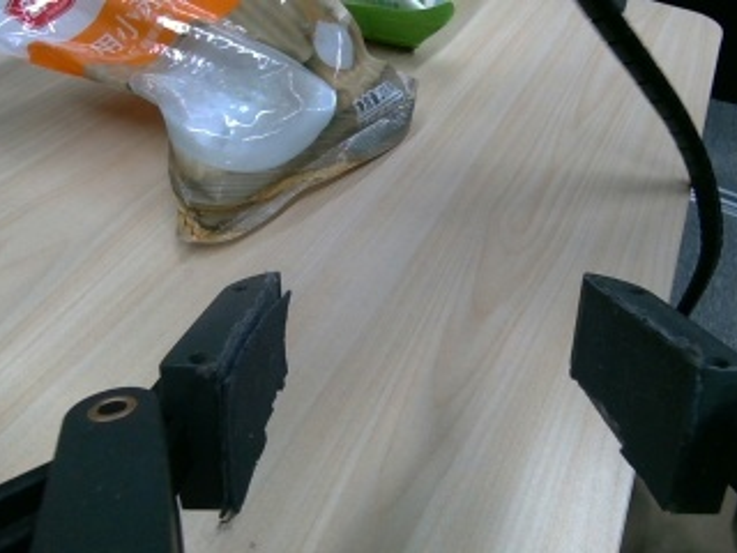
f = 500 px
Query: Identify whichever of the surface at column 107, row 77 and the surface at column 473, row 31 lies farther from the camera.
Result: The surface at column 473, row 31.
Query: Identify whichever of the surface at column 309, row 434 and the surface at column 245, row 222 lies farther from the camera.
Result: The surface at column 245, row 222.
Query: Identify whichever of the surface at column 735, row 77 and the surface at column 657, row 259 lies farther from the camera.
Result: The surface at column 735, row 77.
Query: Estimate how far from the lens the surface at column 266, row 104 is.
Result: 8.9 in.
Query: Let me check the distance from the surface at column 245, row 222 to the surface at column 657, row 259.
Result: 7.3 in.
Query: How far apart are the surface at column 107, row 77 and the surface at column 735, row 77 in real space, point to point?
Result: 52.5 in.
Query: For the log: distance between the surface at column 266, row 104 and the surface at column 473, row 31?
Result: 7.6 in.
